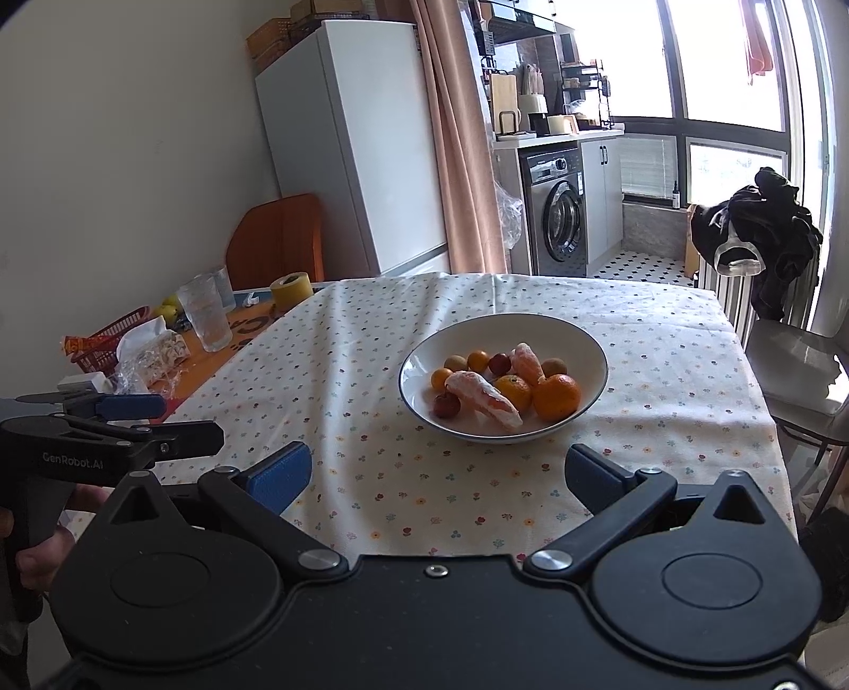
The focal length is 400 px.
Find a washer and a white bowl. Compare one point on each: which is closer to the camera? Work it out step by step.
Washer: pixel (552, 178), depth ≈ 181.0 cm
White bowl: pixel (549, 336), depth ≈ 43.7 cm
Comparison: 43.7 < 181.0
Answer: white bowl
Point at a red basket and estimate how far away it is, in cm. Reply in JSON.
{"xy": [98, 358], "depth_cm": 61.6}
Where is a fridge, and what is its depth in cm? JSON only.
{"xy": [343, 104], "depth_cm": 98.8}
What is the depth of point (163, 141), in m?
1.03
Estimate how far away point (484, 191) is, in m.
1.41
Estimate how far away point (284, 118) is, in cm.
118.9
